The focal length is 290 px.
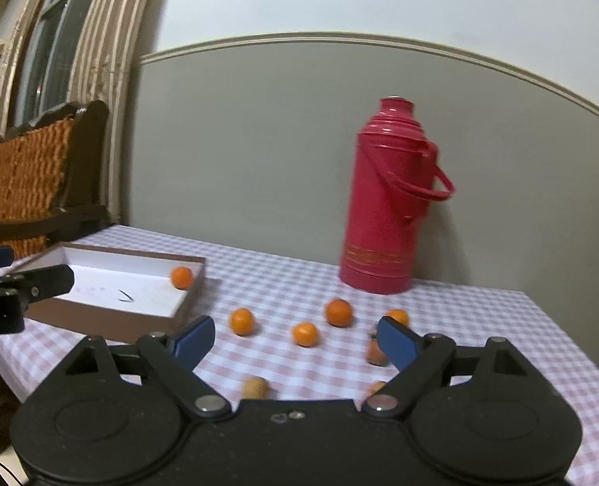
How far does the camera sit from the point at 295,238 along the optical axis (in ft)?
2.34

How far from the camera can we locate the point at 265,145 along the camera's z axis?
682 mm

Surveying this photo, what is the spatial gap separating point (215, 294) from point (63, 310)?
24.7 centimetres

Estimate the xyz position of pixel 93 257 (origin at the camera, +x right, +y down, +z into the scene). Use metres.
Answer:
(-0.393, 0.025, 0.457)

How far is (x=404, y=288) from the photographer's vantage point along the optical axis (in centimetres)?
54.1

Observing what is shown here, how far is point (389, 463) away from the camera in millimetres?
38

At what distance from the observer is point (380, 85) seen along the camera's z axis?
0.58 meters

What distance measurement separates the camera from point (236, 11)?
634mm

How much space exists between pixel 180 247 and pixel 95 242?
240mm

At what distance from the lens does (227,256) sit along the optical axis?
25.38 inches

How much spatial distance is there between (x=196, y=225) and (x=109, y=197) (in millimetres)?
330

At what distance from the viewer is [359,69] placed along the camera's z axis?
58.6cm

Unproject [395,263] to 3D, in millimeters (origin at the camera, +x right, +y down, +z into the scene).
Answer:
(177, 38, 515)

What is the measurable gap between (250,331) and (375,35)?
68.7 cm

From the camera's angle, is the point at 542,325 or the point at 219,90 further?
the point at 219,90

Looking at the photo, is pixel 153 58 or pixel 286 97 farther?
pixel 153 58

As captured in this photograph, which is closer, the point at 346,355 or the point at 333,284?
the point at 346,355

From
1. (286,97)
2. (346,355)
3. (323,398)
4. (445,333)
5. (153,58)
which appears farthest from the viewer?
(153,58)

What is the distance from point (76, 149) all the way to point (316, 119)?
2.280 feet

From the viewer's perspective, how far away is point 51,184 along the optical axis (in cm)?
62.7

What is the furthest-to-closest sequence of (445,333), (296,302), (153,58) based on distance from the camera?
(153,58)
(296,302)
(445,333)

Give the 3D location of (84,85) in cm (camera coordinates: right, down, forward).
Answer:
(-73.8, -55.0, 68.5)

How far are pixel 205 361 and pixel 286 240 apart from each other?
0.45 metres
